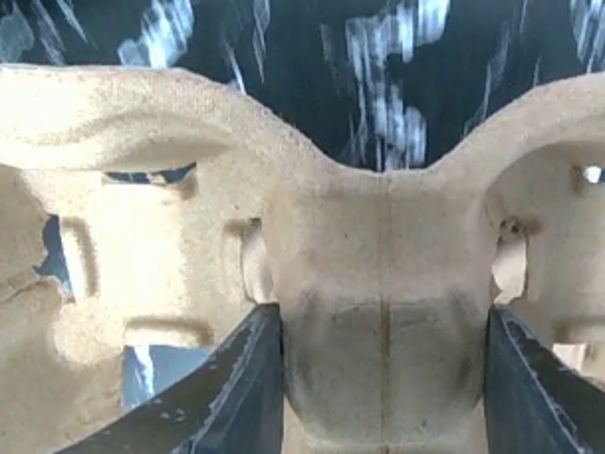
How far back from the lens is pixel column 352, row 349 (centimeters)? 13.2
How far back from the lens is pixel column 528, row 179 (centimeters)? 15.9
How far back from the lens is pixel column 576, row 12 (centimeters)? 41.6
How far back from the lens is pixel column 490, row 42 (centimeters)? 41.7
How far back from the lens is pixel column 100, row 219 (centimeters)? 17.4
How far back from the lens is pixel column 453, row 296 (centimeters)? 12.9
